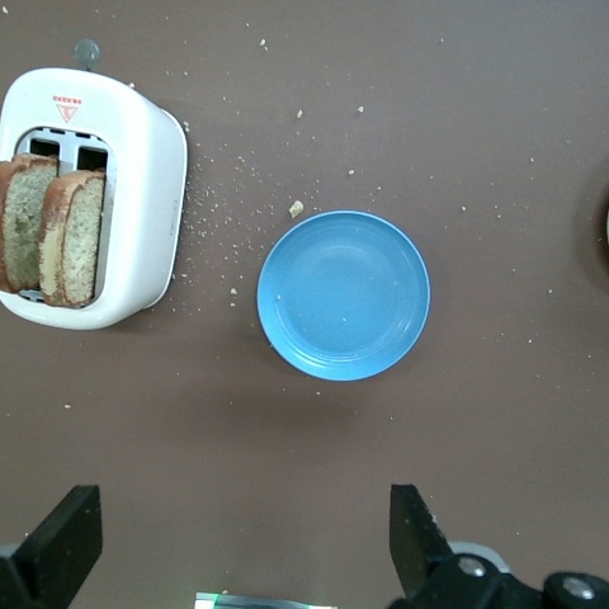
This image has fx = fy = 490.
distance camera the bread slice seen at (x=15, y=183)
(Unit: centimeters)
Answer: 36.0 cm
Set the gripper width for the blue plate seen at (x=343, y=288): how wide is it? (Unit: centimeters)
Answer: 19.7 cm
